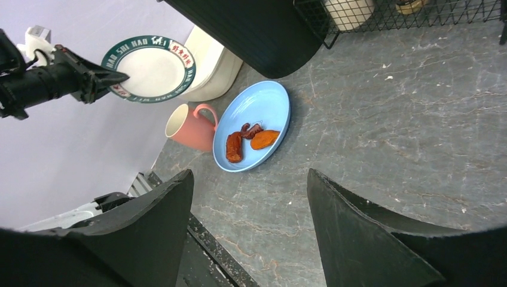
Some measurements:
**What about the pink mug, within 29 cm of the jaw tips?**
no

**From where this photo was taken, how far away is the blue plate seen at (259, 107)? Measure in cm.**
about 53.9 cm

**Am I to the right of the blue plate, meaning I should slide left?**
no

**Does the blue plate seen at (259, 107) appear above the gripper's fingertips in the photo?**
yes

